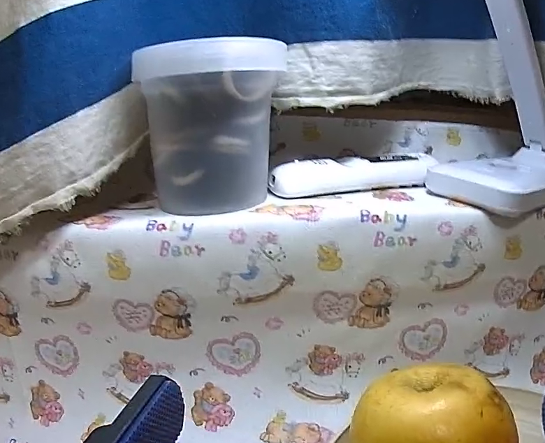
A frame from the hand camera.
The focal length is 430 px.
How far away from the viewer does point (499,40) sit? 270 mm
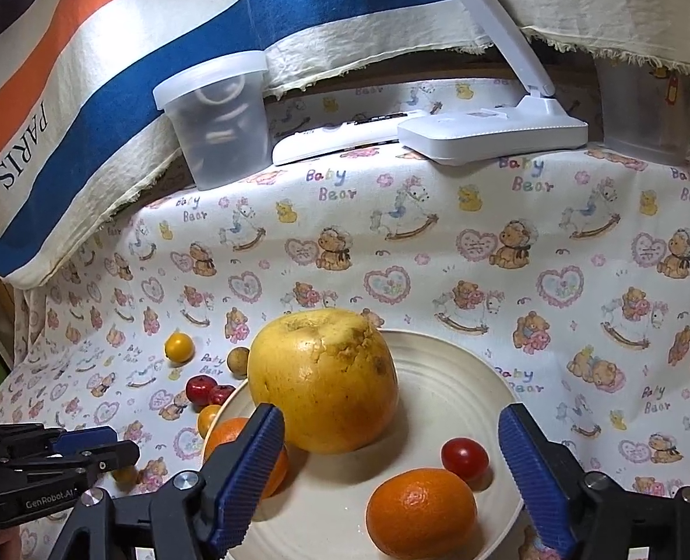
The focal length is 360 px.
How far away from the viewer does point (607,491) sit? 53 mm
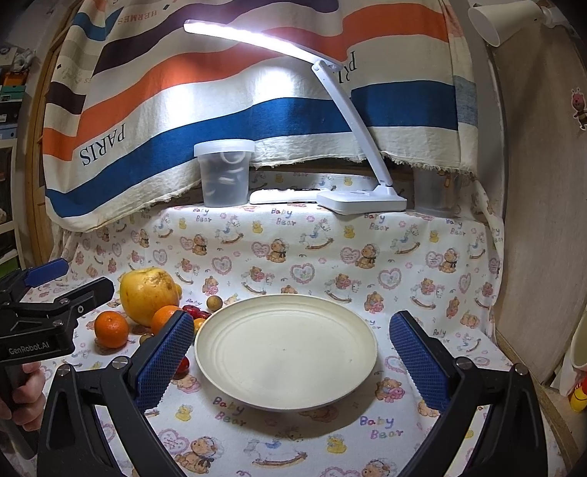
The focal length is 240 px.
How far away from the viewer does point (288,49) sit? 247 mm
